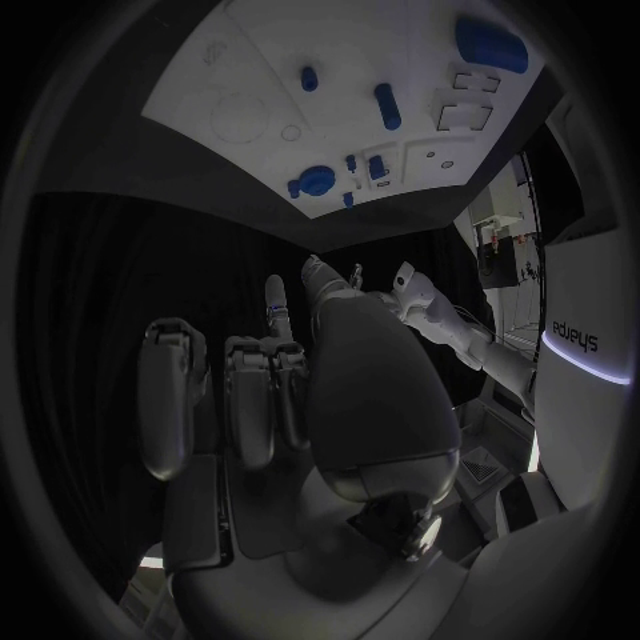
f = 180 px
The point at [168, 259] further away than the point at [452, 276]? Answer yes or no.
No
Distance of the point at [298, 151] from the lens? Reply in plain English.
Estimated at 19.9 centimeters.
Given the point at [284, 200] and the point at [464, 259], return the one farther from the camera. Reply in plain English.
The point at [464, 259] lies farther out.
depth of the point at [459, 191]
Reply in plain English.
30.4 centimeters from the camera.
